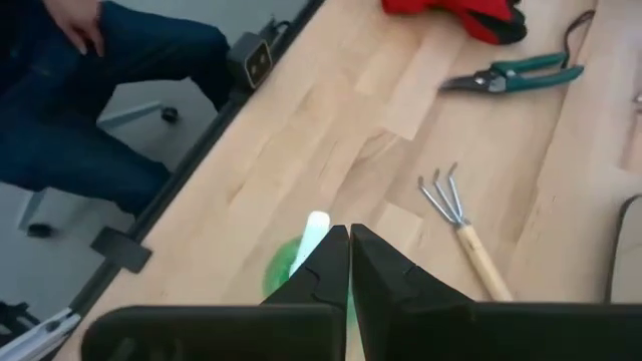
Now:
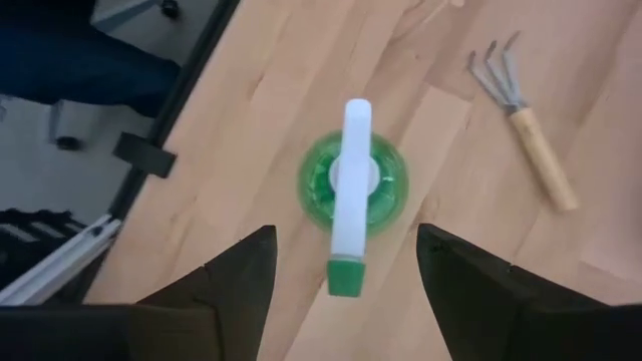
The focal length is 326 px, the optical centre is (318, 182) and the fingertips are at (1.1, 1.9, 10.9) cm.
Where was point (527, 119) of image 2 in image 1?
[470, 235]
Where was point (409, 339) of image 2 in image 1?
out of view
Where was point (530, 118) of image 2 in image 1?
[472, 234]
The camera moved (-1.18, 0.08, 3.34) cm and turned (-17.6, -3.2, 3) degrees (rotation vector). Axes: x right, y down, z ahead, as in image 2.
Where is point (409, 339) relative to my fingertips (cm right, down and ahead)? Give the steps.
Match in image 1: out of view, so can't triangulate
Estimated depth: about 28.3 cm
Right of the camera: about 8.0 cm
Down from the camera: about 13.8 cm
Offset = (right, down, depth) - fingertips = (8.0, 13.8, 28.3) - (1.1, 1.9, 10.9) = (6.9, 11.9, 17.4) cm
If I closed now, would that point be between the fingertips? no
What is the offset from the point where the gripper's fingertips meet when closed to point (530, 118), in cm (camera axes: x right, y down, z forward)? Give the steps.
Match in image 1: (472, 234)
Lens distortion: small
Corrected for the turn = (472, 234) rotated by (17.6, 3.2, -3) degrees = (495, 124)
Disparity in x = 495 - 530 = -35 px
Pixels from centre = 495 - 318 = 177 px
Depth = (focal length * move right - pixels from centre * move ahead) / disparity = (326 * (-1.18) - 177 * 3.34) / (-35) = (-384.68 - 591.18) / (-35) = -975.86 / (-35) = 27.9 cm
Right of the camera: about 18.4 cm
Down from the camera: about -5.5 cm
Offset = (right, down, depth) - fingertips = (18.4, -5.5, 27.9) - (1.1, 1.9, 10.9) = (17.3, -7.4, 17.0) cm
If I closed now, would that point be between the fingertips? no
